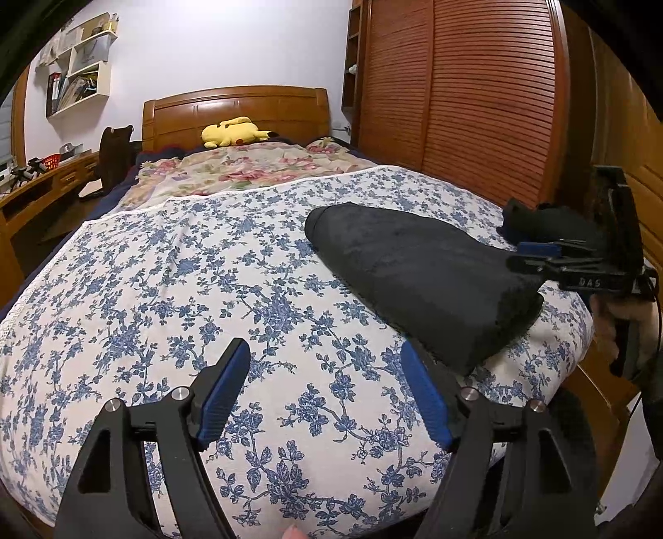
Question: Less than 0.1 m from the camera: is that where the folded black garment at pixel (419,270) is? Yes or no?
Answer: No

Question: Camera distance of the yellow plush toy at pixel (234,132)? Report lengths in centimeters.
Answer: 136.0 cm or so.

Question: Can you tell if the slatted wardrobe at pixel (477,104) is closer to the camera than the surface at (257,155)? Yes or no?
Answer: Yes

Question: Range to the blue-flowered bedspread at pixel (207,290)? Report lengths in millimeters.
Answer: Looks like 337 mm.

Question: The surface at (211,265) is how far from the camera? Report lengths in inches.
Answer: The camera is 15.5 in from the surface at (211,265).

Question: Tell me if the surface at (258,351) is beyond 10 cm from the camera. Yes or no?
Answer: Yes

